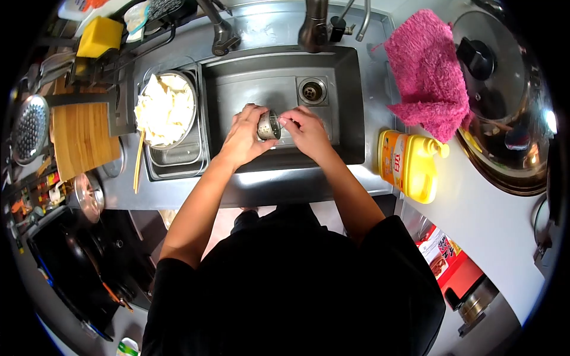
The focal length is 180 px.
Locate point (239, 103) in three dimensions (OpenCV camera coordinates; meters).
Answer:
(-0.162, -0.288, 0.635)

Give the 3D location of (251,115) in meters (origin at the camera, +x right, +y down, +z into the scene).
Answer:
(-0.067, -0.140, 0.375)

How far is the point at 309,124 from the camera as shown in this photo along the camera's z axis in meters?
0.376

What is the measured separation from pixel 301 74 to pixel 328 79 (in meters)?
0.105

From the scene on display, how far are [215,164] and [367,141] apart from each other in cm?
41.6

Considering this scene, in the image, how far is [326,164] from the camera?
385mm

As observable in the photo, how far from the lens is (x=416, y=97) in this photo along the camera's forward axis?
24.5 cm

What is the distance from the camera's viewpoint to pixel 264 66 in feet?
1.916

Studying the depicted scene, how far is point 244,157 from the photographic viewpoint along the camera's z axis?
0.380m

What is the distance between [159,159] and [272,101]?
457 mm

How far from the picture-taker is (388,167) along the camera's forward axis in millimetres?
424

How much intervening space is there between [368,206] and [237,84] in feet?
1.976

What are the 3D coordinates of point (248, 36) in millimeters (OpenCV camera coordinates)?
(-96, -403, 388)

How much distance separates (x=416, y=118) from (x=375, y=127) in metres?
0.237

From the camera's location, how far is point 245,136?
364mm

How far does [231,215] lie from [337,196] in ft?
3.365

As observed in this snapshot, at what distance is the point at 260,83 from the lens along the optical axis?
60.7 cm

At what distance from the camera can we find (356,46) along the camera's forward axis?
39.1cm
